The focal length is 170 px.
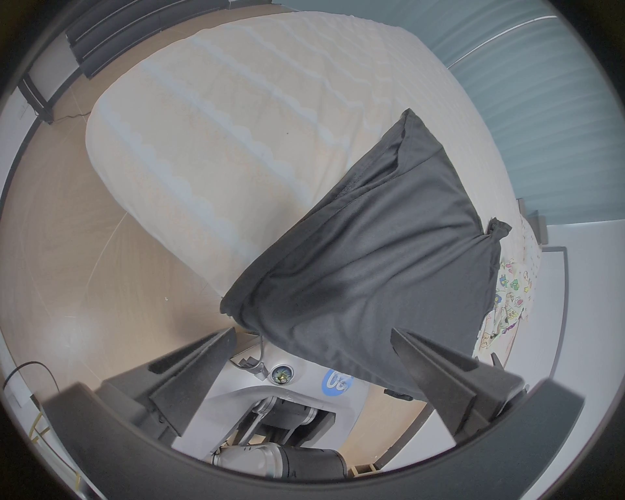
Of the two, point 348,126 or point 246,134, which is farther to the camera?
point 348,126

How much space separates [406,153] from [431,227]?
0.110m

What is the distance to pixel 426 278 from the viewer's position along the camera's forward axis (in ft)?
0.679

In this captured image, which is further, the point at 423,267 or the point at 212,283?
the point at 423,267

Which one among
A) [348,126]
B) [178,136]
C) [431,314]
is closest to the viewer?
[178,136]

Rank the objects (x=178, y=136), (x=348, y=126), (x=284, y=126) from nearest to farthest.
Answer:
(x=178, y=136) → (x=284, y=126) → (x=348, y=126)

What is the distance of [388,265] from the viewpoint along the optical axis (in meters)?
0.179

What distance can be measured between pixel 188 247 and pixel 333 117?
21.4 cm

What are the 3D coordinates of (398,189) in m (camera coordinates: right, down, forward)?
(0.110, -0.077, 0.193)

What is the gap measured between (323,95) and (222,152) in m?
0.151

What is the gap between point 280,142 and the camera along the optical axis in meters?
0.150

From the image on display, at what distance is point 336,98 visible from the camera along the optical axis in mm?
176

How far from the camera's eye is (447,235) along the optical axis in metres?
0.233

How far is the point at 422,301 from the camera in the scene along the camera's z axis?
0.205m

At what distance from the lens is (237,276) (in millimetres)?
141

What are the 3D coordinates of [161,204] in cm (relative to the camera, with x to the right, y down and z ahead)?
(-13.3, -4.0, 11.6)

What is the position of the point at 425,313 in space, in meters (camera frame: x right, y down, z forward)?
(0.166, 0.093, 0.209)

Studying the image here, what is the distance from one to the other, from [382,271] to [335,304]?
0.209 ft

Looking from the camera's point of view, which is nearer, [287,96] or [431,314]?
[287,96]

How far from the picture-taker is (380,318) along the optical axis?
0.175 meters

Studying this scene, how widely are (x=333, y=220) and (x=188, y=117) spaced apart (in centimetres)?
18.2

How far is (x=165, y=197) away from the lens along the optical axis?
0.381 feet

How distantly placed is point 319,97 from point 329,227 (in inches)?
6.64
